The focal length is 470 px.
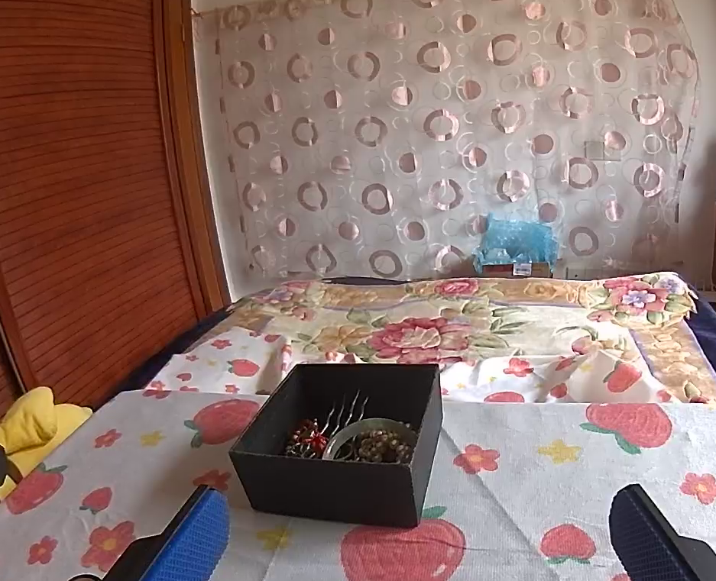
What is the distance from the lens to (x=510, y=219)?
2076 millimetres

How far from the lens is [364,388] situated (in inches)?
15.40

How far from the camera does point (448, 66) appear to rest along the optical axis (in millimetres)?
1919

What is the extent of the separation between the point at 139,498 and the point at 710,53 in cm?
245.8

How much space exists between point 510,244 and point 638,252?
0.606 meters

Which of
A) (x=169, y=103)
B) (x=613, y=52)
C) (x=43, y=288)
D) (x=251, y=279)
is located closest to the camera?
(x=43, y=288)

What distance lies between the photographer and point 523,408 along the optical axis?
386 millimetres

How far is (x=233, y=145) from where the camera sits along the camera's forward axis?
2.304 m

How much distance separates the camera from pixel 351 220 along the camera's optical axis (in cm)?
226.8

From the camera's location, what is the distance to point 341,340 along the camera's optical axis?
127.3 centimetres

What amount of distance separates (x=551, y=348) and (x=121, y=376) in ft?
3.604

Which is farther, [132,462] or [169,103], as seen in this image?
[169,103]

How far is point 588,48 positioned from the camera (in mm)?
1691

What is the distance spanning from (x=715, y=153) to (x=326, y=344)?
190.8 centimetres

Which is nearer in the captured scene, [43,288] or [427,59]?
[43,288]

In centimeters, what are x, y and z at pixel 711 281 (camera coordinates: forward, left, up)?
(180.3, -168.1, 10.7)

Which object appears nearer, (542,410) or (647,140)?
(542,410)

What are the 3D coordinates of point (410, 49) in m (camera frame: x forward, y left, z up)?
(1.935, -0.202, 1.107)

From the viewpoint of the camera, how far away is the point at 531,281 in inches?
55.36

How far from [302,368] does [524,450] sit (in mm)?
200

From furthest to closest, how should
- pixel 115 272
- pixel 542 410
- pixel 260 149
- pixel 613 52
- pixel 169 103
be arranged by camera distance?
pixel 260 149
pixel 613 52
pixel 169 103
pixel 115 272
pixel 542 410

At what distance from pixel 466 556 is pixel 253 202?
2299 millimetres

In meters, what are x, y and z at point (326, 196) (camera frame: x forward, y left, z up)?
(2.269, 0.158, 0.459)
